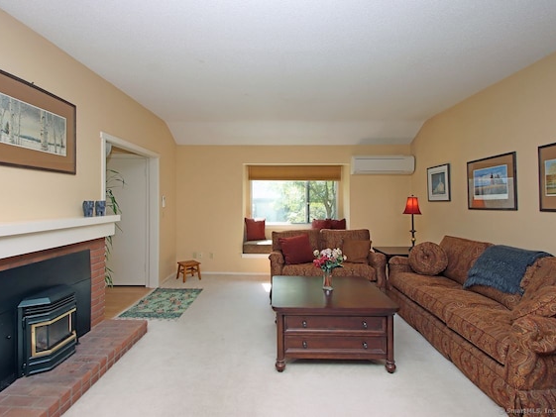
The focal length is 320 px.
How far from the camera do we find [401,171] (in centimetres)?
560

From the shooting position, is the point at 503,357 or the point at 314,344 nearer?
the point at 503,357

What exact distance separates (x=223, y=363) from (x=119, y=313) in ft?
5.76

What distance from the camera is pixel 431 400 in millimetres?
2127

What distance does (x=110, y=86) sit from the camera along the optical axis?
132 inches

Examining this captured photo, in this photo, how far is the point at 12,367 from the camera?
2.03 metres

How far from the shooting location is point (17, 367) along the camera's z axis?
2.05 metres

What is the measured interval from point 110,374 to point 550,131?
412cm

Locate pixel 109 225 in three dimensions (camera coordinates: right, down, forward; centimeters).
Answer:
(-168, 17, 312)

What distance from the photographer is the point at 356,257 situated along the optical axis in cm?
451

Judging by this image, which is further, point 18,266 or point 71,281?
point 71,281

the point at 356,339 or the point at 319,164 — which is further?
the point at 319,164

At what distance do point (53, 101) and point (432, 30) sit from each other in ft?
9.68

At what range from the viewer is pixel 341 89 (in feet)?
12.0

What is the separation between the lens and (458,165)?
13.9 feet

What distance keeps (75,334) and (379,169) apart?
4.86m

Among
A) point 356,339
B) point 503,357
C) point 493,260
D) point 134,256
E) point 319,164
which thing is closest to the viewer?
point 503,357

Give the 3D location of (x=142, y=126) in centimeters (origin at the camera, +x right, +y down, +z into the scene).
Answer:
(-181, -110, 418)

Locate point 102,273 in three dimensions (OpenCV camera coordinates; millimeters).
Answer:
(-1758, 654, 3131)

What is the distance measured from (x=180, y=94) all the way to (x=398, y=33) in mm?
2451

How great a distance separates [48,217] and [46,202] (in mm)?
116

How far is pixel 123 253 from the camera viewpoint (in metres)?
4.79

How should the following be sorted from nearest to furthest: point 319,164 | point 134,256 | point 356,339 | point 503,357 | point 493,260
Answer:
point 503,357, point 356,339, point 493,260, point 134,256, point 319,164
